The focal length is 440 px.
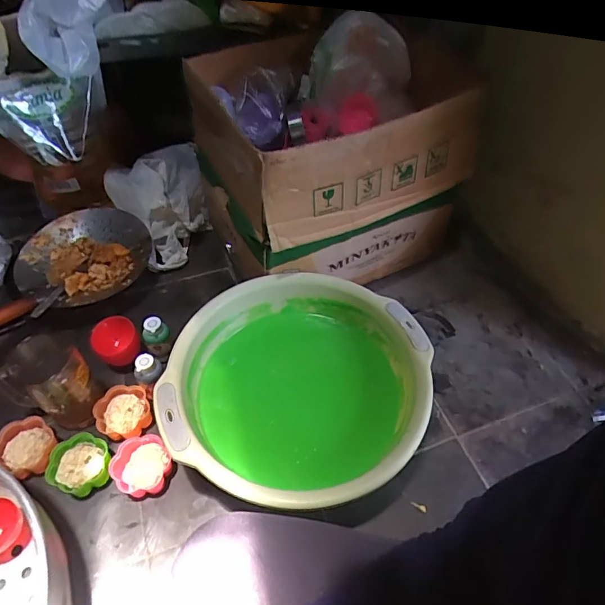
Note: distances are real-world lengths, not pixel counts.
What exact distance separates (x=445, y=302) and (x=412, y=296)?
6.0 cm

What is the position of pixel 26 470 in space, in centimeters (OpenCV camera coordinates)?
(-32.9, 20.1, 52.7)

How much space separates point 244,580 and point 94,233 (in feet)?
1.992

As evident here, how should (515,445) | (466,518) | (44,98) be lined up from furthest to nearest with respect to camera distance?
(44,98), (515,445), (466,518)

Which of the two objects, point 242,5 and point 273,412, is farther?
point 242,5

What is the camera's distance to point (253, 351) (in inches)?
24.64

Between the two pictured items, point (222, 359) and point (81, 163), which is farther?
point (81, 163)

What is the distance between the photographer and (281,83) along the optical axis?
64.9 centimetres

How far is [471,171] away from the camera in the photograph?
639 mm

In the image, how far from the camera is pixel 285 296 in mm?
617

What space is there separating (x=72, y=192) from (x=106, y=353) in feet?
1.031

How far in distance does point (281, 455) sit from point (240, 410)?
3.38 inches

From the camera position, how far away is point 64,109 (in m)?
0.702

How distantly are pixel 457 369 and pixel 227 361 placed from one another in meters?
0.330

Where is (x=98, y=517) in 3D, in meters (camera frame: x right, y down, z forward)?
(-0.235, 0.247, 0.509)

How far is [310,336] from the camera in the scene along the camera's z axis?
2.130ft

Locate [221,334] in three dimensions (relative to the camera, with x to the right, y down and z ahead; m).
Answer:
(-0.108, 0.043, 0.589)

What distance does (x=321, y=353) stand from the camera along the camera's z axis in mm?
645

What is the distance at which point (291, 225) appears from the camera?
54.8 centimetres

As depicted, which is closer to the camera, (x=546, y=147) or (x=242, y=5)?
(x=546, y=147)

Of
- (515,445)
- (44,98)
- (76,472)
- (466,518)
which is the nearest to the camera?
(466,518)

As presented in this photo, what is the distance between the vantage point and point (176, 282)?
736mm

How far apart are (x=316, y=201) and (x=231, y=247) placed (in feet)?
0.646
